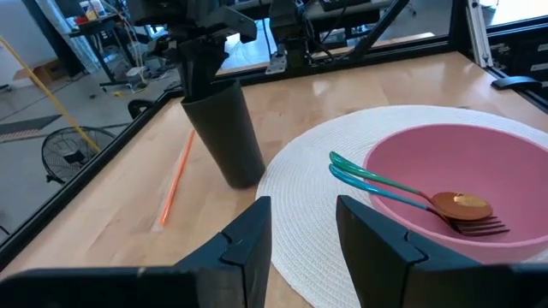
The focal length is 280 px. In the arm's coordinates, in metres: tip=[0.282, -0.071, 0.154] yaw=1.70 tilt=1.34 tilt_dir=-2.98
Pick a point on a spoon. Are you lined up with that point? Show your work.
Spoon: at (462, 205)
Going straight down, the gripper lands: below the picture
Offset right in the picture ≈ 0.147 m
Offset up in the picture ≈ 0.113 m
Picture right, in the arm's axes = (cos(yaw), sin(yaw)) = (cos(1.70), sin(1.70)) = (-0.129, 0.992)
Picture up, in the arm's axes = (-sin(yaw), cos(yaw)) = (-0.992, -0.129)
Move = offset right * picture right + offset up * picture up = 0.147 * (-0.129, 0.992) + 0.113 * (-0.992, -0.129) = (-0.131, 0.131) m
Goal = tip + move = (0.282, -0.071) + (-0.131, 0.131) = (0.151, 0.060) m
Distance to move = sqrt((-0.131)^2 + 0.131^2) = 0.185 m
Lined up (within 0.02 m)? 0.185 >= 0.02, so no
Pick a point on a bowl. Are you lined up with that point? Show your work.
Bowl: at (445, 172)
Going straight down, the gripper lands: below the picture
Offset right in the picture ≈ 0.149 m
Offset up in the picture ≈ 0.153 m
Picture right, in the arm's axes = (cos(yaw), sin(yaw)) = (cos(1.70), sin(1.70)) = (-0.129, 0.992)
Picture up, in the arm's axes = (-sin(yaw), cos(yaw)) = (-0.992, -0.129)
Move = offset right * picture right + offset up * picture up = 0.149 * (-0.129, 0.992) + 0.153 * (-0.992, -0.129) = (-0.171, 0.128) m
Goal = tip + move = (0.282, -0.071) + (-0.171, 0.128) = (0.111, 0.057) m
Distance to move = sqrt((-0.171)^2 + 0.128^2) = 0.214 m
Lined up (within 0.02 m)? 0.214 >= 0.02, so no
